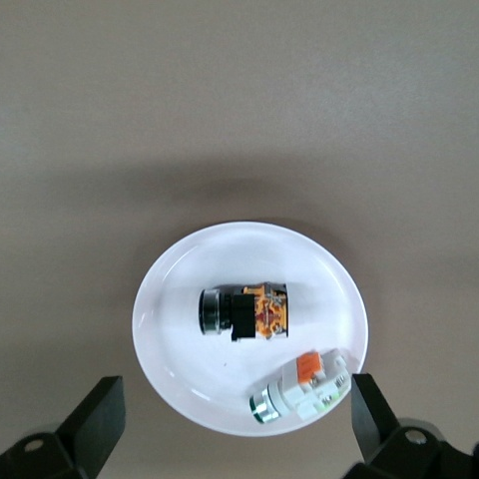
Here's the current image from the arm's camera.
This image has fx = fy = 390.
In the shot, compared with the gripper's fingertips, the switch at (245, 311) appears higher.
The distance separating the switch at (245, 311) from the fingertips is 0.12 m.
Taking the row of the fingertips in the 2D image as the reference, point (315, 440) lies below it.
